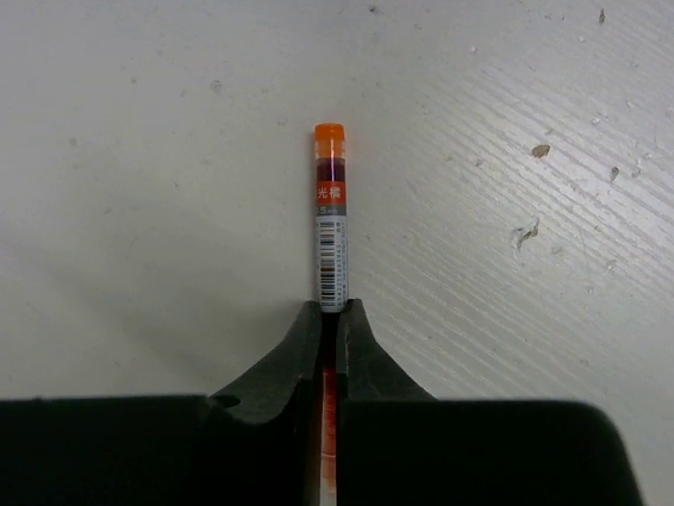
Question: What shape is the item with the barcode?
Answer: It is long, thin and cylindrical, like a pen or a refill tube.

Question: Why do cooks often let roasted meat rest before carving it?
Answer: Resting helps the meat hold on to its juices when it is cut.

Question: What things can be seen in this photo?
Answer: A slim tube with an orange cap and a barcode label, dark gripper fingers, and a scuffed whitish surface.

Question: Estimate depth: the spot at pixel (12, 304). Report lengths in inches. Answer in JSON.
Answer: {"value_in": 6.2}

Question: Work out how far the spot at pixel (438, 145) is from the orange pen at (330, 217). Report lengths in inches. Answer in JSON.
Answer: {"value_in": 1.6}

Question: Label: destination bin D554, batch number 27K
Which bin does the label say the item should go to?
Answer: The label says it should go to bin D554.

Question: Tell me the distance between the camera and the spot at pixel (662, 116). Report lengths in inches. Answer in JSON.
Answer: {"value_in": 5.6}

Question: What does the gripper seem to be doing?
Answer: It seems to be picking up or holding a slim pen-like item over a light surface.

